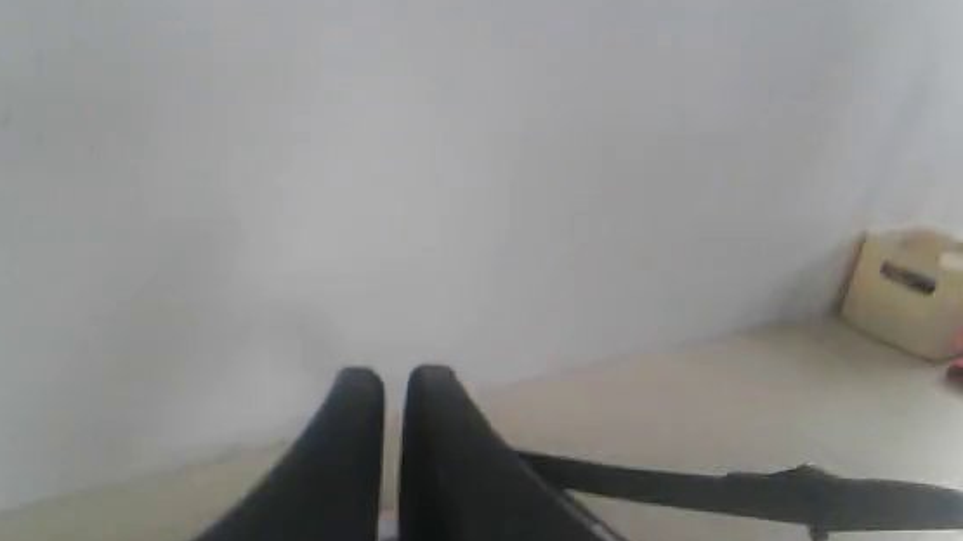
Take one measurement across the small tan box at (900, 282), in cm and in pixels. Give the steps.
True size ≈ 14.5 cm
Edge pixels: (900, 229), (900, 351)
Size in pixels = 351 - 229 = 122 px
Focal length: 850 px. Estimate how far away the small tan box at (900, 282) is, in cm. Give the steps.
Depth = focal length × true size / size in pixels = 850 × 14.5 / 122 = 101.0 cm
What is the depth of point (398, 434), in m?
0.11
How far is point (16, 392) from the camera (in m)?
0.55
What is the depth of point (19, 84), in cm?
47.2
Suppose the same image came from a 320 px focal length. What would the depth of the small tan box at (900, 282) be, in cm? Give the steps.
Depth = focal length × true size / size in pixels = 320 × 14.5 / 122 = 38.0 cm
